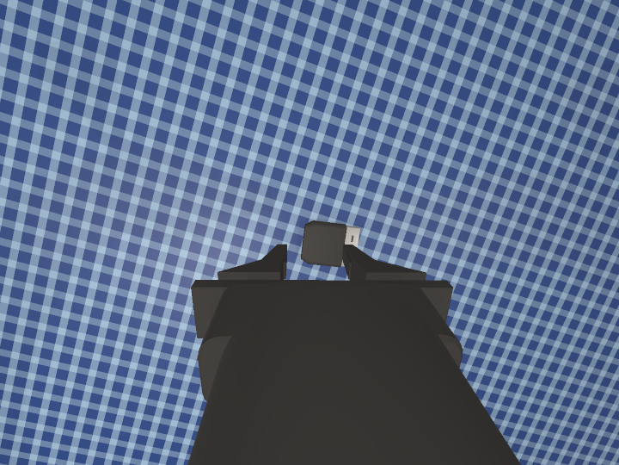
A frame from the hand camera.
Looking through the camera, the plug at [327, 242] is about 24.8 cm away.
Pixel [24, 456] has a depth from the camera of 26.9 cm.
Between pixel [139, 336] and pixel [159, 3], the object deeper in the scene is pixel [139, 336].
